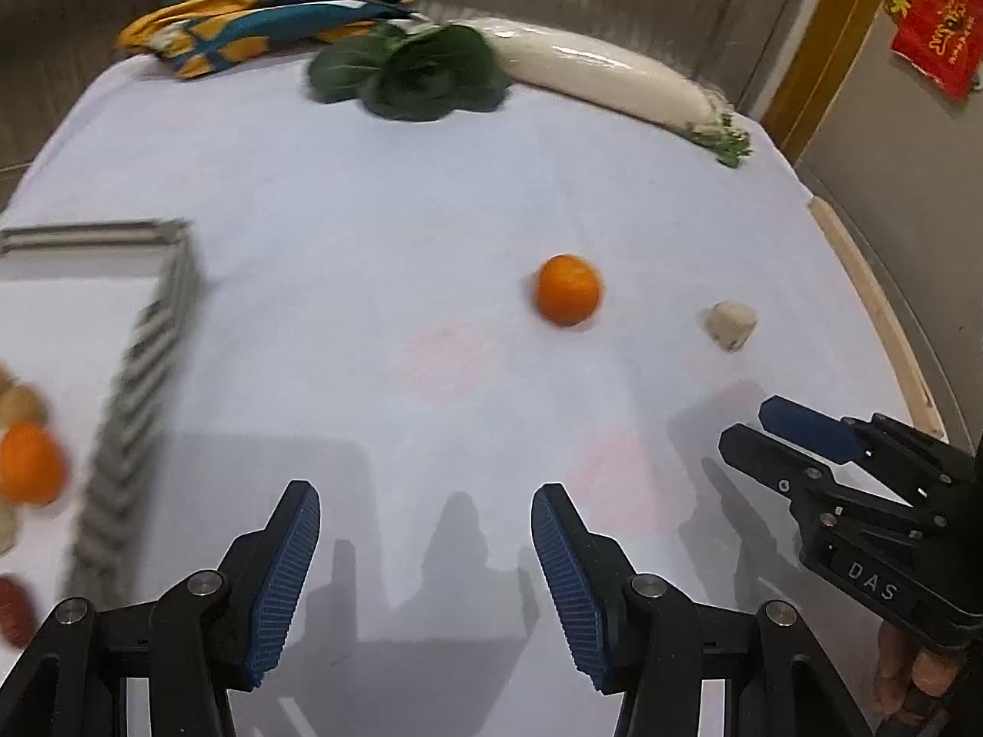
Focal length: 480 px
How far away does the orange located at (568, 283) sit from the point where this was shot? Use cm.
around 20.8 cm
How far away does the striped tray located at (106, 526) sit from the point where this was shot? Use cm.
around 12.6 cm
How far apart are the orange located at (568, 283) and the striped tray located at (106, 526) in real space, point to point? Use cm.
around 21.2 cm
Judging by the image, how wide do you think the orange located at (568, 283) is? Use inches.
around 1.3 in
